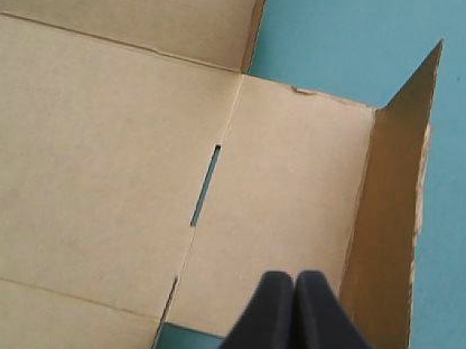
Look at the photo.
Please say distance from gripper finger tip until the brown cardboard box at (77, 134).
30.0 cm
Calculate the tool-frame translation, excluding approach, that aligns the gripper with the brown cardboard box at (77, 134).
left by 14.5 cm; down by 4.2 cm
